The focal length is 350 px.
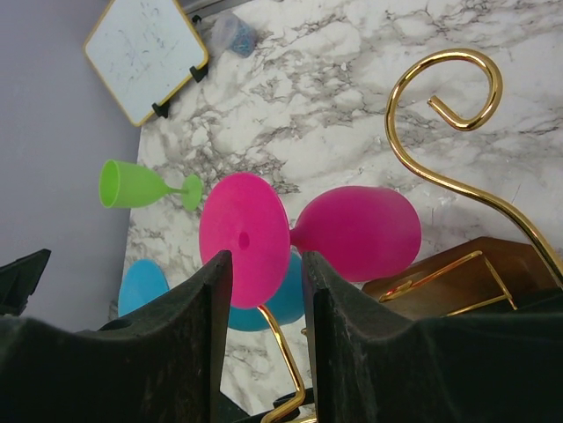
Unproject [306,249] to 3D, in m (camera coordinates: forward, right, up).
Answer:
(0.239, 0.016, -0.025)

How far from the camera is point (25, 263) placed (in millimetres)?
493

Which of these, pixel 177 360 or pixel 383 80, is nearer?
pixel 177 360

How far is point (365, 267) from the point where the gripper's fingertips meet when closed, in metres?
0.13

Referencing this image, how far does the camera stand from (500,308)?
1.016 feet

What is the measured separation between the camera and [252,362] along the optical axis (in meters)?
0.57

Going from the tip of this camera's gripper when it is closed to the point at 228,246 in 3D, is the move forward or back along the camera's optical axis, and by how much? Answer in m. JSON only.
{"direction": "forward", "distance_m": 0.052}

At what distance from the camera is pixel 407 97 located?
41.7 cm

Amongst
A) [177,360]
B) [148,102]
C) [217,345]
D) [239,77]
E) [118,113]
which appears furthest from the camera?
[118,113]

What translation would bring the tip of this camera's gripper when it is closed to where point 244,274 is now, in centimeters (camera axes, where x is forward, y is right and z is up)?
(4.2, -1.5, -1.6)

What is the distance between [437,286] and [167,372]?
1.188 ft

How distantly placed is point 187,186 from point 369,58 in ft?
1.42

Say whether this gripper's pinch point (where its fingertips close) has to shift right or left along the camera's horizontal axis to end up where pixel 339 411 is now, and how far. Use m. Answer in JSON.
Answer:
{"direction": "right", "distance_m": 0.019}

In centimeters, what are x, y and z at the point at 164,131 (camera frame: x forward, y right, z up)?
(79.6, -27.4, 18.7)

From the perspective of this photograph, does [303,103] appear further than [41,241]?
No

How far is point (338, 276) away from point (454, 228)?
1.026 ft

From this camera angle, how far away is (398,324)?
0.07m

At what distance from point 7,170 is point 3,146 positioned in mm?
49

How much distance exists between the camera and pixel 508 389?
0.100 ft

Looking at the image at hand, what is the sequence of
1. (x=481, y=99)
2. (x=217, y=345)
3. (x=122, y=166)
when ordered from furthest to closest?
(x=122, y=166) → (x=481, y=99) → (x=217, y=345)

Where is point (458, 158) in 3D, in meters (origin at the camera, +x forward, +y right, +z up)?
(0.375, 0.192, 0.060)

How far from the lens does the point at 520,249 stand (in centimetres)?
32.4

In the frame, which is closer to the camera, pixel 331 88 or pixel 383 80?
pixel 383 80

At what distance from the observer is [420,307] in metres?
0.38

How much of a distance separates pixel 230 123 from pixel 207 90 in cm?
11.3

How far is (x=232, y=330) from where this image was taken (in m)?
0.60

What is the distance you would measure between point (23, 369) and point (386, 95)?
1.514 feet
